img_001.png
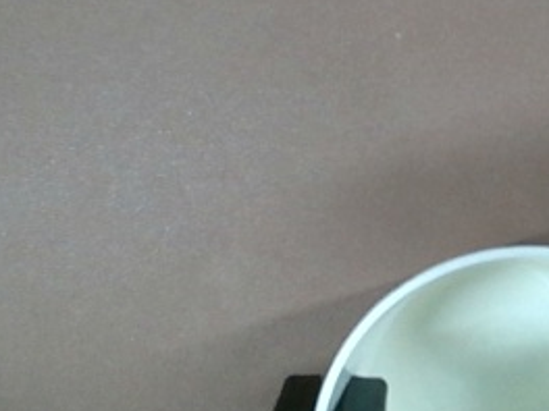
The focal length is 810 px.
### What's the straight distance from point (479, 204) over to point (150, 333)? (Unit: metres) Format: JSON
{"value_m": 0.098}

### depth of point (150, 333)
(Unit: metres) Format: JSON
{"value_m": 0.233}

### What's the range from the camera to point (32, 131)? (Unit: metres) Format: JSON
{"value_m": 0.238}

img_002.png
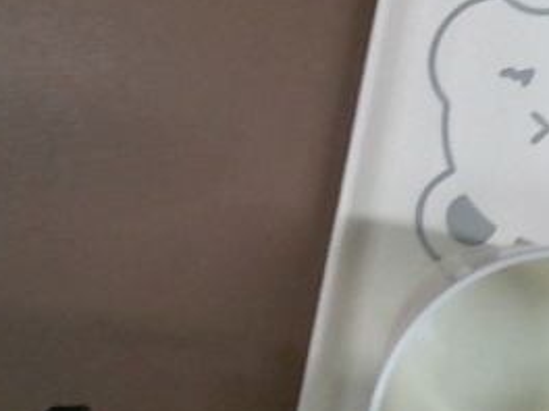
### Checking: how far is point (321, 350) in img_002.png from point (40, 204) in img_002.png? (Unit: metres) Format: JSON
{"value_m": 0.091}

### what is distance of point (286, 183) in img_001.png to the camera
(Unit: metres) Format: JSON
{"value_m": 0.225}

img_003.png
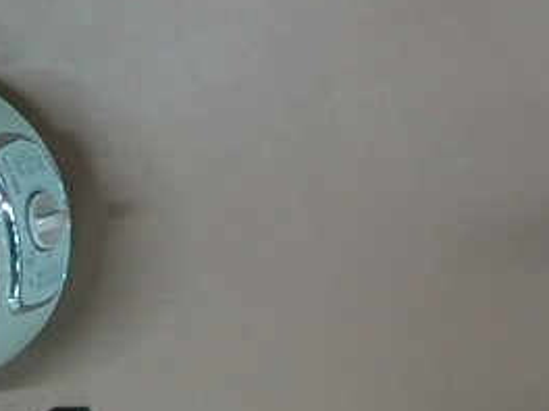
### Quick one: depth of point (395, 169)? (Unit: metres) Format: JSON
{"value_m": 0.615}

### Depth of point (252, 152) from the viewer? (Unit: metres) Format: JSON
{"value_m": 0.630}

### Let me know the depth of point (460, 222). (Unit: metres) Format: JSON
{"value_m": 0.614}

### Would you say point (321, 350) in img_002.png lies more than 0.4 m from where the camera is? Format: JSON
{"value": false}

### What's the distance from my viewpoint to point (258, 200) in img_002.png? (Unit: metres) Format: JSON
{"value_m": 0.238}

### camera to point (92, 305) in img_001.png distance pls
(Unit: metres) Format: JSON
{"value_m": 0.236}

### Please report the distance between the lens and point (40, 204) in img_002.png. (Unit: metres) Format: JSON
{"value_m": 0.244}

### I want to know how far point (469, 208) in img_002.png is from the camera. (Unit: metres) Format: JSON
{"value_m": 0.231}

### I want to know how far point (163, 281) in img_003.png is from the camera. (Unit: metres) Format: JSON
{"value_m": 0.659}

